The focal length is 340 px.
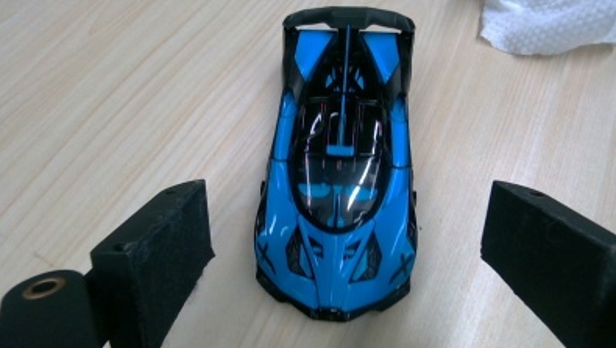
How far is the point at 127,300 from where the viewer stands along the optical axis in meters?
0.07

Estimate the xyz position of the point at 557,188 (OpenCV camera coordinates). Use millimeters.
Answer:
(123, 7, 163)

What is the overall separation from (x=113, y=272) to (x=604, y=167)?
0.21 metres

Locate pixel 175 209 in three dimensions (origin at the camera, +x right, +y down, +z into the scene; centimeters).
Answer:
(-3.0, 0.8, 7.8)

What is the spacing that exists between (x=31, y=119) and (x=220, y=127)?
0.12 m

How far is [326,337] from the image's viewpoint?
0.14m

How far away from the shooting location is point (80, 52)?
0.736ft

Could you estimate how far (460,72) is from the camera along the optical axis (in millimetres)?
196

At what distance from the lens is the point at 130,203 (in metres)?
0.17

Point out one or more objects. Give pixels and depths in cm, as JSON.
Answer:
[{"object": "toy car", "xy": [337, 181], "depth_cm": 14.5}, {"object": "wipe", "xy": [557, 16], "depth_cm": 18.8}]

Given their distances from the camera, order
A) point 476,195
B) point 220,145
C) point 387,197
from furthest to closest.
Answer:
point 220,145 > point 476,195 > point 387,197

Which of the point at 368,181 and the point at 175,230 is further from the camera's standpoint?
the point at 368,181

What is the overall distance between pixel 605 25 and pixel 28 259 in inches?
12.90

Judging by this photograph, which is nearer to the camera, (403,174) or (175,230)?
(175,230)

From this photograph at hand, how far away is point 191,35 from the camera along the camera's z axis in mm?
224

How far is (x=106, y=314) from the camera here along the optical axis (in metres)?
0.07

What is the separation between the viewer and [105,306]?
0.07 meters

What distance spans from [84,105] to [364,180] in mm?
174
